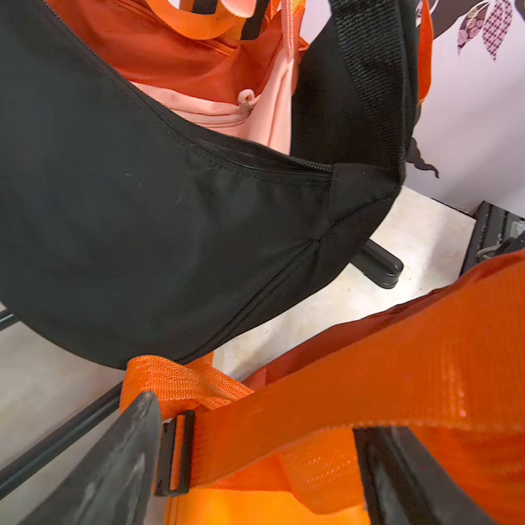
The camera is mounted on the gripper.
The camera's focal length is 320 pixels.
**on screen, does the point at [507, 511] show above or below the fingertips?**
below

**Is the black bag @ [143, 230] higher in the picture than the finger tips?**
yes

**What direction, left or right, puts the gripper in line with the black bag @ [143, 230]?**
left

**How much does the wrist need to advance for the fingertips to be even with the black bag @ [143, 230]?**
4.7 in

